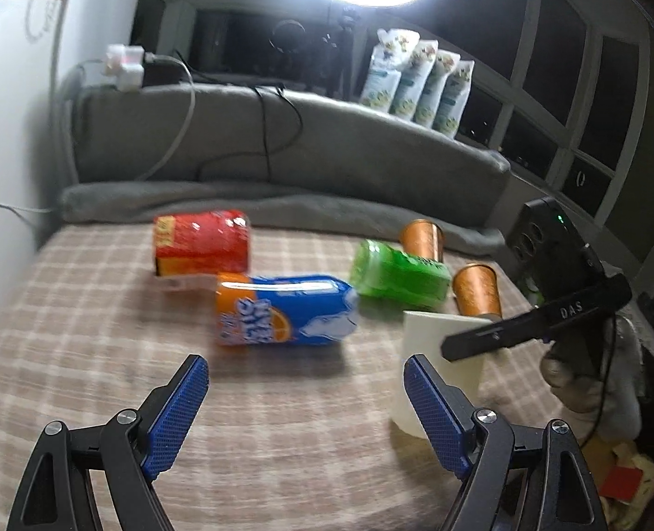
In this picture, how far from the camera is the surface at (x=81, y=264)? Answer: The surface at (x=81, y=264) has a depth from the camera of 0.257m.
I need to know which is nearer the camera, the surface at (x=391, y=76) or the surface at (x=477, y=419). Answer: Of the surface at (x=391, y=76) and the surface at (x=477, y=419), the shallower in depth is the surface at (x=477, y=419).
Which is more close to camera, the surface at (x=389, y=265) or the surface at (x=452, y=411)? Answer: For the surface at (x=389, y=265) versus the surface at (x=452, y=411), closer to the camera is the surface at (x=452, y=411).
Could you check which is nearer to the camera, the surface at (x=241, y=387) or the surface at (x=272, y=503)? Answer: Between the surface at (x=241, y=387) and the surface at (x=272, y=503), the one that comes first in depth is the surface at (x=272, y=503).
